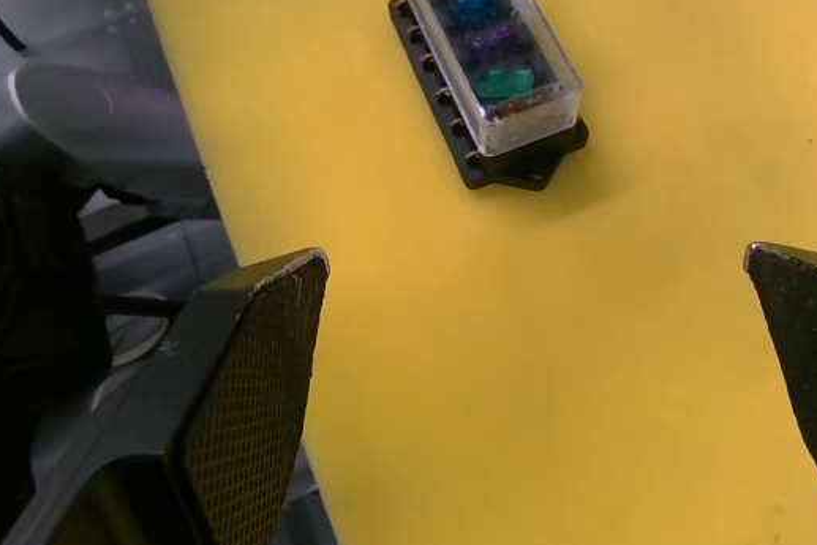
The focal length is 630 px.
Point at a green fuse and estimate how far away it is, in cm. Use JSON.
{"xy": [503, 84], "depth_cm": 21.7}
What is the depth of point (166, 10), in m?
0.278
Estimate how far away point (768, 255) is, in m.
0.098
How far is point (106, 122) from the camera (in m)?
0.444
